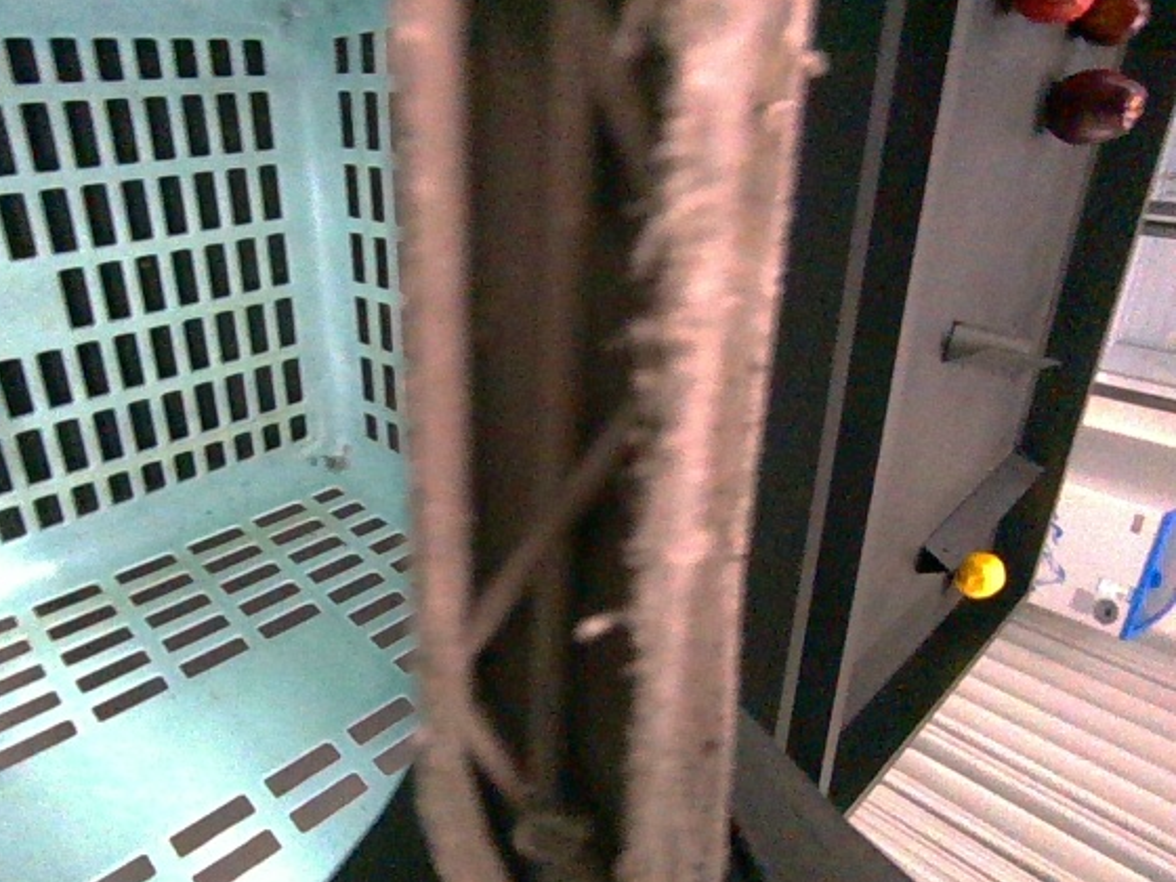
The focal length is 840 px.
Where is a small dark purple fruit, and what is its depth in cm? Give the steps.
Location: (1095, 108)
Edges: (1095, 70), (1095, 141)
Span in the image = 141 - 70 = 71 px
Physical span: about 7.8 cm
Depth = focal length * physical span / span in the image = 840 * 7.8 / 71 = 92.3 cm
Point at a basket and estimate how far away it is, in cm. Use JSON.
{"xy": [122, 643], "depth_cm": 30.9}
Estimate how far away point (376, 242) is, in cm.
34.6
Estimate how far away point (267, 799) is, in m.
0.259
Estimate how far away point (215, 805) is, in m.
0.256
